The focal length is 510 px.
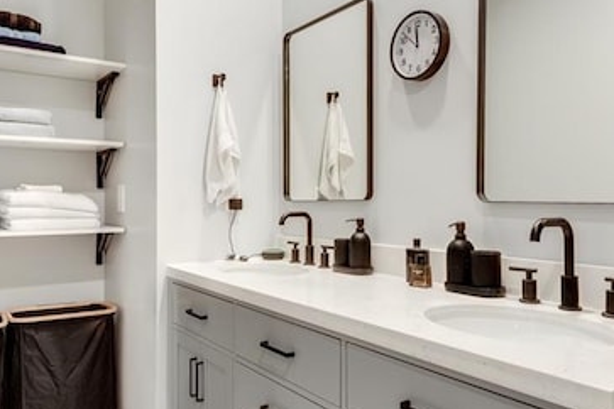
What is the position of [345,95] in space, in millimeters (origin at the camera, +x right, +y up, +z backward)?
(152, 446, -2132)

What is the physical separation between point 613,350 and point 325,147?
1.39 metres

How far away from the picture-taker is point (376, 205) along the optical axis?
2.01 m

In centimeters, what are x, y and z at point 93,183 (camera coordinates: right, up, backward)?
(-113, 11, -263)

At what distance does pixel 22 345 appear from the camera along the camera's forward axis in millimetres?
2105

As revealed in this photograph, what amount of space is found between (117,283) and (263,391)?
1245 millimetres

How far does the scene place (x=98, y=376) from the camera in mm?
2275

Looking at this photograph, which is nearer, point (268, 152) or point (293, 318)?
point (293, 318)

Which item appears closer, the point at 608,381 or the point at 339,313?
the point at 608,381

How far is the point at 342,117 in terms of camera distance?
2.14 metres

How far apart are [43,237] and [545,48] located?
7.50 ft

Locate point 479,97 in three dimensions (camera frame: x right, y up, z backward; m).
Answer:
(0.52, 0.33, -1.62)

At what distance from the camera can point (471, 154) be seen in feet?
5.48

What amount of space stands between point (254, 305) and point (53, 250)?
147 cm

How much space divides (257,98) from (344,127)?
508mm

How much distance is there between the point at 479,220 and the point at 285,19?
141 cm

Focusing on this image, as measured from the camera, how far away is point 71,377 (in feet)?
7.24

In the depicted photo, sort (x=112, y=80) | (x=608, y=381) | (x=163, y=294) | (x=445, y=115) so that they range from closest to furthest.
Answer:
(x=608, y=381), (x=445, y=115), (x=163, y=294), (x=112, y=80)

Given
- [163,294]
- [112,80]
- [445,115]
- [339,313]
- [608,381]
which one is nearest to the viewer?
[608,381]

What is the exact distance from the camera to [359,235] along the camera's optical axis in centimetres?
194

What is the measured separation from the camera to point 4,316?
2.18m

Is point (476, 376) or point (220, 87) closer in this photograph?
point (476, 376)

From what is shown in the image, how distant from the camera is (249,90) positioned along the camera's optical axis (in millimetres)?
2383
